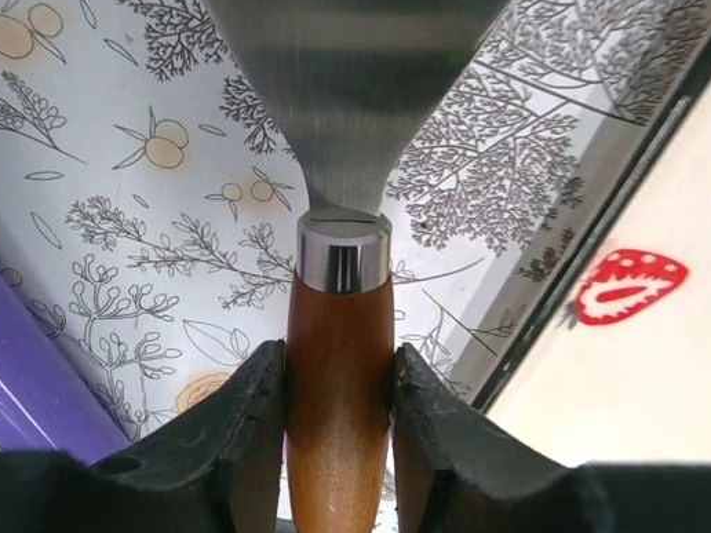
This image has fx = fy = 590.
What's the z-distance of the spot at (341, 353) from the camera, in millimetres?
120 mm from the camera.
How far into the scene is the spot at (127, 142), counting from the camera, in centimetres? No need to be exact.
That's 17 cm.
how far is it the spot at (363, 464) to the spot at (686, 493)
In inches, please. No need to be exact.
Looks like 4 in.
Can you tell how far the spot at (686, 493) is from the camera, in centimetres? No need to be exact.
The spot at (686, 493) sits about 3 cm away.
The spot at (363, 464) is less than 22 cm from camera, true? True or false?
true
